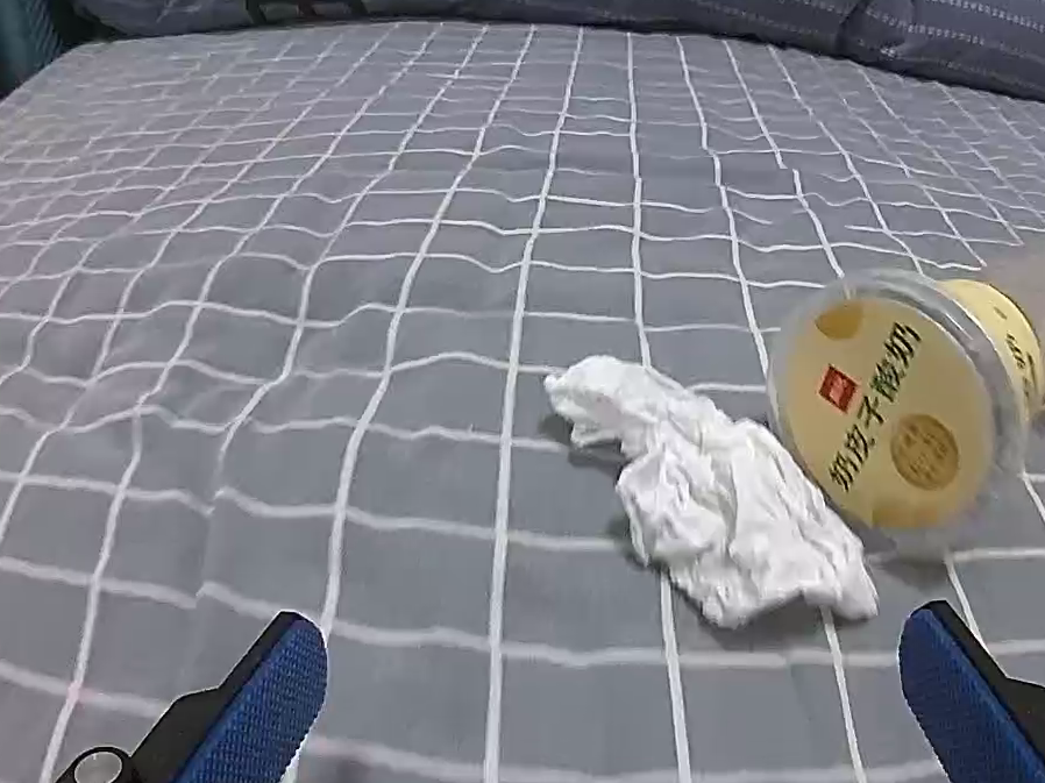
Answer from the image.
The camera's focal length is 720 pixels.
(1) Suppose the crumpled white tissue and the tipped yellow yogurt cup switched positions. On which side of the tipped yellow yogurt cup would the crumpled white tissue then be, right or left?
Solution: right
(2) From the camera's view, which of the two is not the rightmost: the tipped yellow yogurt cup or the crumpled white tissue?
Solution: the crumpled white tissue
